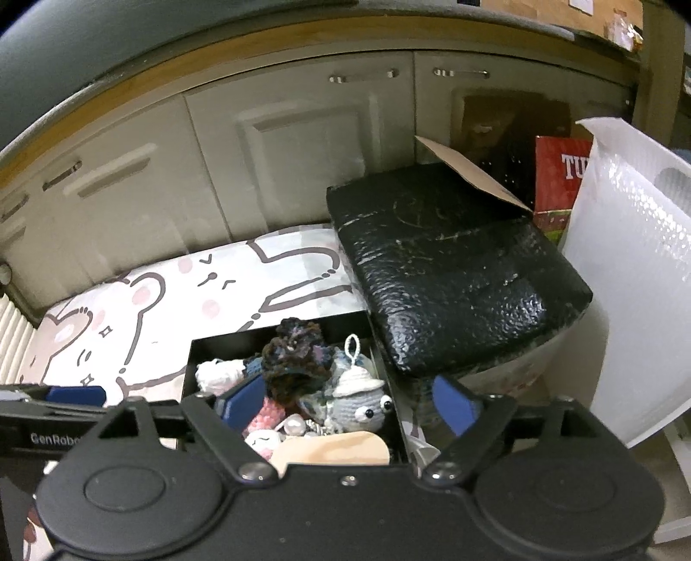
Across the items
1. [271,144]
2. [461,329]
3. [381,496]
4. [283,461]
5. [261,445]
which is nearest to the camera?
[381,496]

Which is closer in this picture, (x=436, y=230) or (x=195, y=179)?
(x=436, y=230)

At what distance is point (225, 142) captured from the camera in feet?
1.406

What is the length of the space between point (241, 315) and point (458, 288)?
29.1 cm

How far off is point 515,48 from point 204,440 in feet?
2.077

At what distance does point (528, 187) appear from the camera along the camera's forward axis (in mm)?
484

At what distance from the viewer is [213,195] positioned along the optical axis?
1.599ft

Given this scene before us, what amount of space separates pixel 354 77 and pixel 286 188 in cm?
21.9

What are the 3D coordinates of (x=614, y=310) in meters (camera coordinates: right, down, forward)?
(0.324, 0.015, 0.298)

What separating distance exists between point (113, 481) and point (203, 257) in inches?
21.43

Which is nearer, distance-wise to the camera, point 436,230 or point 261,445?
point 261,445

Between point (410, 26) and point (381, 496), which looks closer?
point (381, 496)

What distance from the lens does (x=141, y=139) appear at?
376mm

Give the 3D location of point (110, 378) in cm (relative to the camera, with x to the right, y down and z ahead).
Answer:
(-35.9, 11.8, 36.6)

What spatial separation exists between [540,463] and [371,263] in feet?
1.064

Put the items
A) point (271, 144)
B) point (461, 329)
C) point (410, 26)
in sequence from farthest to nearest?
point (271, 144) → point (410, 26) → point (461, 329)

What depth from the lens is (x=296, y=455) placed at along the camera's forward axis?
22.2 centimetres

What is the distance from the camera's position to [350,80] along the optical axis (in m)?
0.400

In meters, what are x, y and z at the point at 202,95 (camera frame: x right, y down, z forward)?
(-0.219, -0.297, 0.362)

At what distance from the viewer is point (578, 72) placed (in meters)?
0.406

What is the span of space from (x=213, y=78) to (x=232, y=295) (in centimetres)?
33.0

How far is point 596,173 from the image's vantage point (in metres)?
0.301

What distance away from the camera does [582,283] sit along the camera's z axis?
11.62 inches
